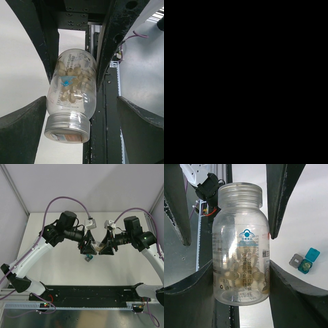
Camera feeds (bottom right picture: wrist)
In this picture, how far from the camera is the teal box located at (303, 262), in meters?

0.414 meters or so.

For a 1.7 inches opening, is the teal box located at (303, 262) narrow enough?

Yep

